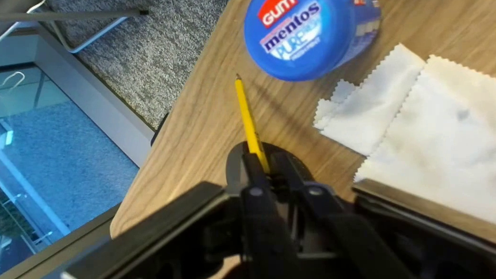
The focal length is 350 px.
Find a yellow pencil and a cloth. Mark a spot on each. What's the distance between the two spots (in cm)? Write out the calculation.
Yellow pencil: pixel (255, 146), depth ~ 18.5 cm
Cloth: pixel (441, 158), depth ~ 23.4 cm
Gap in the image plane ~ 13.2 cm
Depth gap = 23.4 - 18.5 = 4.9 cm
Straight-line distance = sqrt(gap in the image plane**2 + depth gap**2) = sqrt(13.2**2 + 4.9**2) = 14.1 cm
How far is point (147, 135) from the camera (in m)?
1.405
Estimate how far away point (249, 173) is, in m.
0.149
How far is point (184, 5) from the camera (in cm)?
115.7
